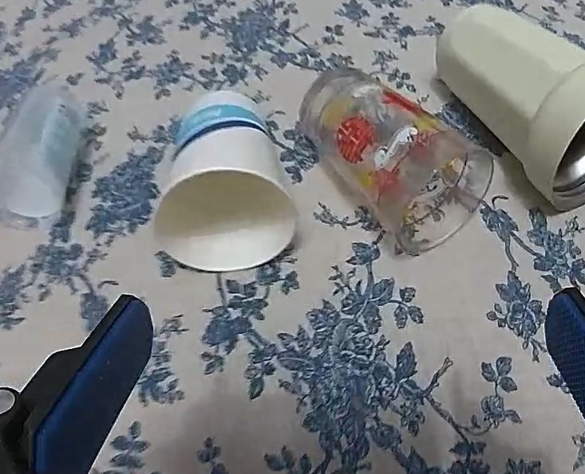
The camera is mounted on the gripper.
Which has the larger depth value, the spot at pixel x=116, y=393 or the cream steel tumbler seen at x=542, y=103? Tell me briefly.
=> The cream steel tumbler seen at x=542, y=103 is further away.
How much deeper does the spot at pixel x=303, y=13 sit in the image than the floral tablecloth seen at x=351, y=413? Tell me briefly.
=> Just about 20.2 cm.
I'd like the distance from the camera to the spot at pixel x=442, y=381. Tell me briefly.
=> I'd say 21.8 cm.
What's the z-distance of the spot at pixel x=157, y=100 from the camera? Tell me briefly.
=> Somewhere near 35.3 cm.
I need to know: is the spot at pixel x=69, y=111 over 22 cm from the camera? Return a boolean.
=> true
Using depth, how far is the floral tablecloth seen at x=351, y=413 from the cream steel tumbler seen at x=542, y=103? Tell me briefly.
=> About 18.4 cm, straight-line.
